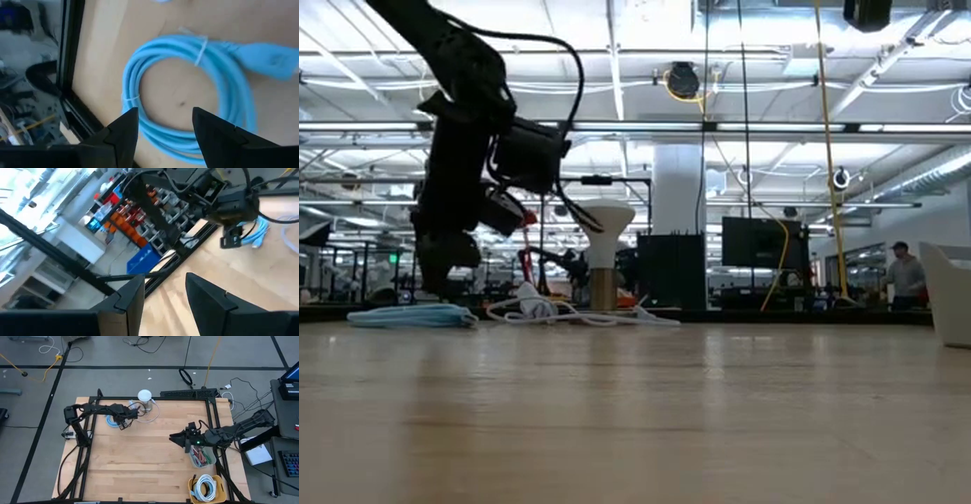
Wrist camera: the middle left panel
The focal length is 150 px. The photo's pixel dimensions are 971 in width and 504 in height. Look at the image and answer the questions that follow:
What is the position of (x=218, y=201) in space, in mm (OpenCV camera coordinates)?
(152, -117, 337)

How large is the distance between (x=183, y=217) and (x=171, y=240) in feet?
5.820

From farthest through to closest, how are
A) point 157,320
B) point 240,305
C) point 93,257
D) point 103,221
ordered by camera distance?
point 93,257 → point 103,221 → point 157,320 → point 240,305

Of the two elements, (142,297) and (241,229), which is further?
(241,229)

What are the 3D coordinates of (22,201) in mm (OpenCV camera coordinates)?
(-2845, -1134, 3323)

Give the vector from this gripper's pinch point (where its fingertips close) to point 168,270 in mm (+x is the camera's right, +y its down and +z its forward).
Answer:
(74, 62, 594)

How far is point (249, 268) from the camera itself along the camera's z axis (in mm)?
426

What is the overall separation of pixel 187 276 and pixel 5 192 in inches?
172.00

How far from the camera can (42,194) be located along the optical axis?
12.025 ft

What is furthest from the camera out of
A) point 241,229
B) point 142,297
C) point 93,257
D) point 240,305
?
point 93,257

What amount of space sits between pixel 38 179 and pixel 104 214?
78.57 inches

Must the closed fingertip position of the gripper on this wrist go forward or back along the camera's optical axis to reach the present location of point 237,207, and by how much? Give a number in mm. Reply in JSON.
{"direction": "forward", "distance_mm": 198}

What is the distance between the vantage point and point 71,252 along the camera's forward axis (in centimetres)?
492.1

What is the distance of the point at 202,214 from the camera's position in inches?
14.54

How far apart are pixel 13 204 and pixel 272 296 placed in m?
4.513

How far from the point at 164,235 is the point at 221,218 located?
28.9 cm

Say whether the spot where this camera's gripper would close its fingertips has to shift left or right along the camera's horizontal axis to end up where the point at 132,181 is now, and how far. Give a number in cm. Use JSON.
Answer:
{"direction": "left", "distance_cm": 6.4}

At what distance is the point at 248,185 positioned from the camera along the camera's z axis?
300 mm

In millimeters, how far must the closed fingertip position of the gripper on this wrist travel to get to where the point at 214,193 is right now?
308

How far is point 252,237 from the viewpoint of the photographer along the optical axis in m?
0.474

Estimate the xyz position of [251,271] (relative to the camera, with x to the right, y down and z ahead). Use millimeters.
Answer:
(281, 53, 415)

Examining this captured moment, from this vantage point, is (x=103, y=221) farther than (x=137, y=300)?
Yes

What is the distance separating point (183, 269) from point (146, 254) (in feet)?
6.272

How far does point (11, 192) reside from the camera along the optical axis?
3.164 m

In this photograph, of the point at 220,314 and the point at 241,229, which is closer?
the point at 220,314

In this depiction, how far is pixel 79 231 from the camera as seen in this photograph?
483.3 cm

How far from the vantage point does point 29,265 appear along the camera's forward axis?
4370mm
